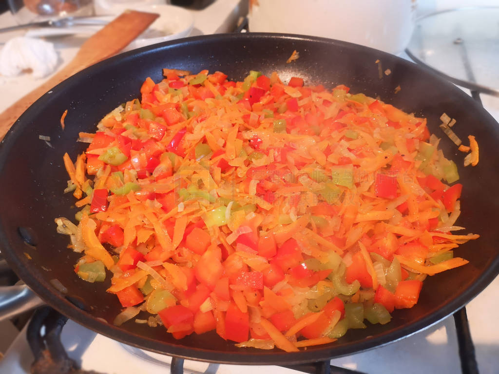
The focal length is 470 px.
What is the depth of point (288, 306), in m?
0.240
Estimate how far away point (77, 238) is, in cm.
27.9
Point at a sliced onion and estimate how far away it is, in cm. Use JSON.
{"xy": [153, 274], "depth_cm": 25.5}
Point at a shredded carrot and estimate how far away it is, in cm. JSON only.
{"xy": [278, 337], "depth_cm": 22.8}
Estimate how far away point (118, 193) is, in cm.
28.9
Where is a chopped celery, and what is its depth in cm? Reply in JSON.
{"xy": [343, 283], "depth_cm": 25.1}
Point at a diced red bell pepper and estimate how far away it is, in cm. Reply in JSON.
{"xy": [236, 324], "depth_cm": 23.4}
